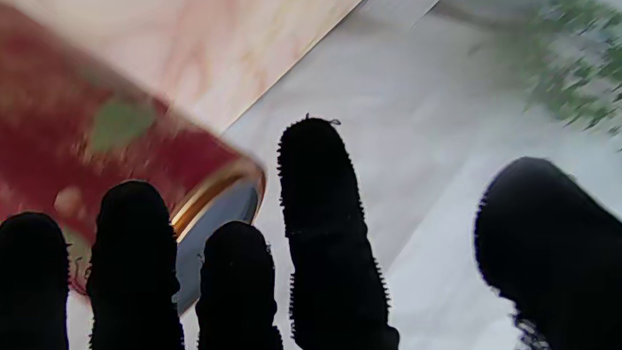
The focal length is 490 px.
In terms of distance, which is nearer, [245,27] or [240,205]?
[240,205]

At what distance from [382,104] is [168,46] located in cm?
34.0

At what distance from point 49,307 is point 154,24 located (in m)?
0.333

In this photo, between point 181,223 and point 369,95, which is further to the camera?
point 369,95

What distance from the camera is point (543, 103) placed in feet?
2.293

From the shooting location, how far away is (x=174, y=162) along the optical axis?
18.7 centimetres

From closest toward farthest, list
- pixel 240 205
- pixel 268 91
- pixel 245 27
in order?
pixel 240 205
pixel 245 27
pixel 268 91

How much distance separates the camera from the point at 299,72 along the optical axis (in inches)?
27.87

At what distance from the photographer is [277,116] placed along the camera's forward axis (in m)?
0.642

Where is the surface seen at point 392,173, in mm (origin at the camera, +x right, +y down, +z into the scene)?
(89, -1, 587)

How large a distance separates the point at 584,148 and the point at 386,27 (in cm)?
31.9

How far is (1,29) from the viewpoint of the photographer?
217mm

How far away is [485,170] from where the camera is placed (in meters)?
0.604

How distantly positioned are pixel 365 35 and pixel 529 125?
0.264 meters

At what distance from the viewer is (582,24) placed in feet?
2.699

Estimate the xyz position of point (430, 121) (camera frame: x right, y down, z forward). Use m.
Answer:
(0.144, -0.065, 0.654)

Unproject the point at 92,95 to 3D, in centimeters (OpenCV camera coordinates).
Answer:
(-9.4, -3.5, 19.9)

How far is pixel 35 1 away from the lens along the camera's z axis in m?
0.269

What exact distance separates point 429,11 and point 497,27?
102 millimetres

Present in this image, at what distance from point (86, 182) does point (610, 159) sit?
2.092 ft

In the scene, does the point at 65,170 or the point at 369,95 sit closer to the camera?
the point at 65,170

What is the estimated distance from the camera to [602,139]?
2.185 feet

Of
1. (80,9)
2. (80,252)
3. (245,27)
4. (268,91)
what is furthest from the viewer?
(268,91)
